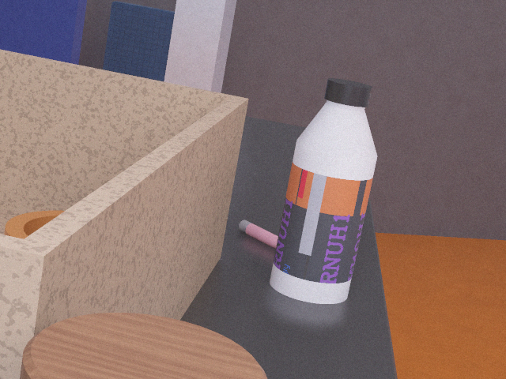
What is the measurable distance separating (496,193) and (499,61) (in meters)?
0.504

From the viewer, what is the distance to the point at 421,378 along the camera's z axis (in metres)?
2.218

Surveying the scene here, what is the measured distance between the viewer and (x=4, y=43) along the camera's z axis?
2102 millimetres

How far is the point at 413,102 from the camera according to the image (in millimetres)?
3323

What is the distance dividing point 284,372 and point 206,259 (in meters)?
0.128

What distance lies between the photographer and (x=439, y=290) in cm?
288.9

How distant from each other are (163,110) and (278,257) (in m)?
0.132

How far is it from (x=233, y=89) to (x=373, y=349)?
8.280 ft

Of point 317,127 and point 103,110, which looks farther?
point 103,110

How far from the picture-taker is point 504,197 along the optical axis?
11.775ft

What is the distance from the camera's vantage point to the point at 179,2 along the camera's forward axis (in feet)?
5.539

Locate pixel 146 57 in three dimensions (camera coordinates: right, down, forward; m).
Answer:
(-0.304, -0.379, 2.711)

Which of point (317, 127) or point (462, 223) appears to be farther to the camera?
point (462, 223)

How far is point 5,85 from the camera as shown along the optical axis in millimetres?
683

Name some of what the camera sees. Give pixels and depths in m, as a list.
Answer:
- bottle (326,199): 0.622 m

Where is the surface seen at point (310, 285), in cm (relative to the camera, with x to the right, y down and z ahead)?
(3.8, 6.4, 63.6)

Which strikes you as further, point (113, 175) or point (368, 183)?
point (113, 175)

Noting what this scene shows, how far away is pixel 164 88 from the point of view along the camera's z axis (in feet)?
2.187
